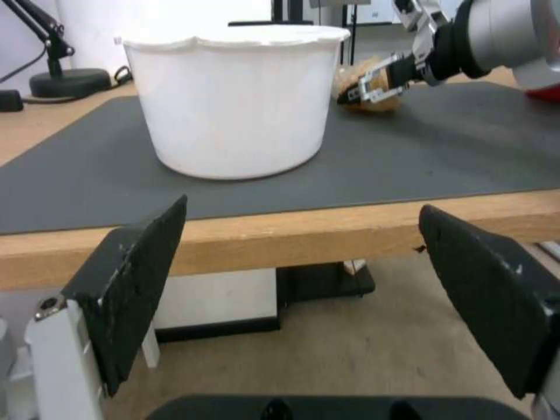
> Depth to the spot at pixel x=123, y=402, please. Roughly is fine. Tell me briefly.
95 cm from the camera.
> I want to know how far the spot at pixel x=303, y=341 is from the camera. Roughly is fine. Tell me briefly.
It's roughly 111 cm from the lens.
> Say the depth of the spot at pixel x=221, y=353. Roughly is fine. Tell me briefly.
Roughly 108 cm from the viewpoint.
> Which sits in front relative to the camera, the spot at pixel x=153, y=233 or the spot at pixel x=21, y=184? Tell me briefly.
It looks like the spot at pixel x=153, y=233 is nearer.
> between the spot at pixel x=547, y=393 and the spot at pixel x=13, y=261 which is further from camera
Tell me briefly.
The farther one is the spot at pixel x=13, y=261.
